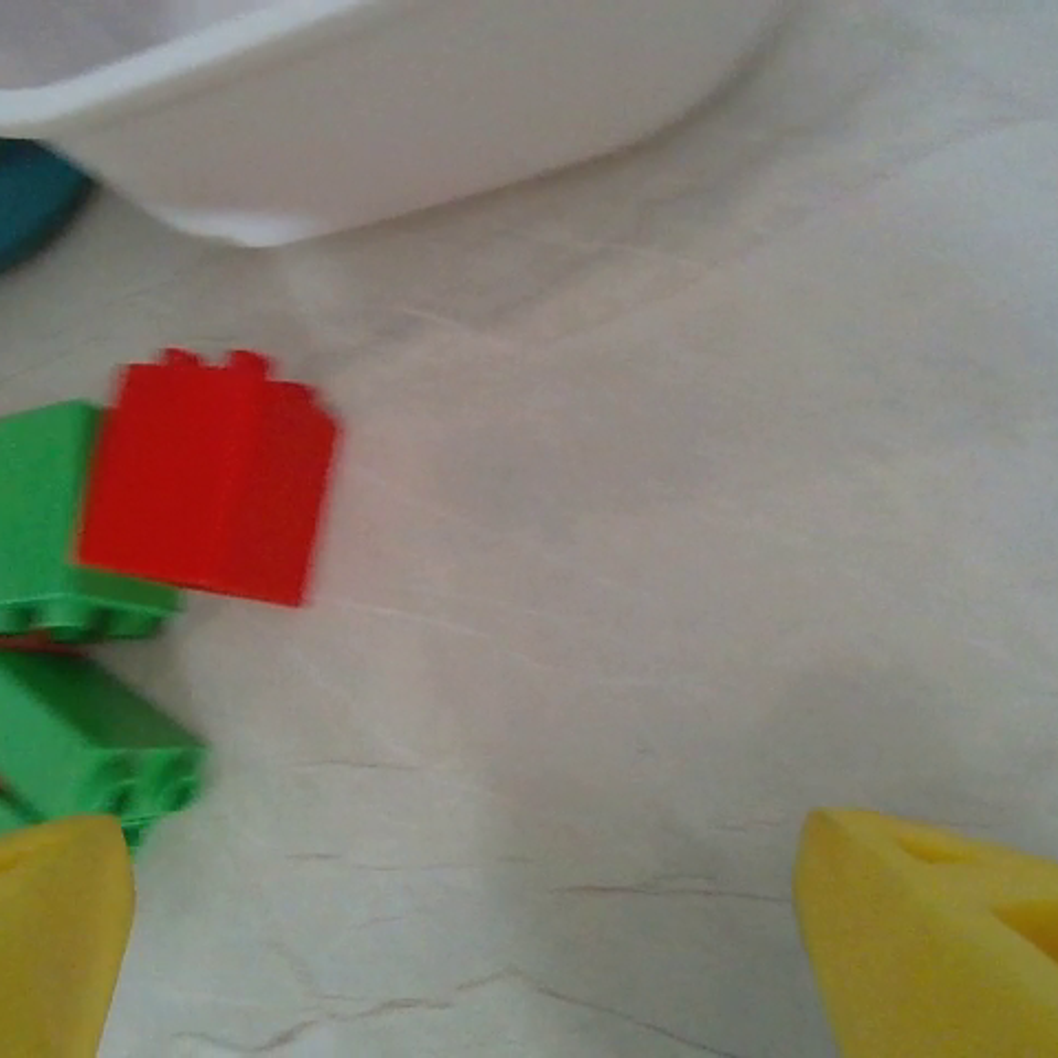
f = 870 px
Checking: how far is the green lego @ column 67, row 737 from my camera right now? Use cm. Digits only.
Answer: 14.8
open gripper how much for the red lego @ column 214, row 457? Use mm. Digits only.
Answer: 42
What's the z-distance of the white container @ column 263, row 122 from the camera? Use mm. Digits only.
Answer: 135
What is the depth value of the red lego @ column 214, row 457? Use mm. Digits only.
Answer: 148
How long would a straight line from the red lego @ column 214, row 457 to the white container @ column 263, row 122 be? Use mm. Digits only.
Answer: 54
